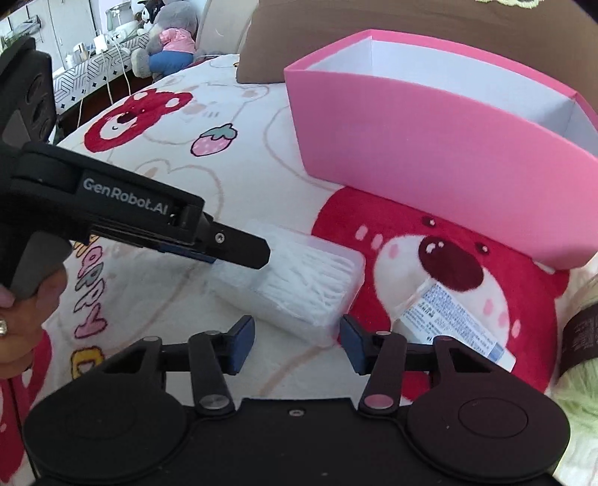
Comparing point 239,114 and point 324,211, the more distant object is point 239,114.
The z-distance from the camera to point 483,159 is 5.6 inches.
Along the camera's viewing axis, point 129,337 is 6.7 inches out.
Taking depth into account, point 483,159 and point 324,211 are 5.2 inches apart.
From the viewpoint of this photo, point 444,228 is 7.8 inches away.
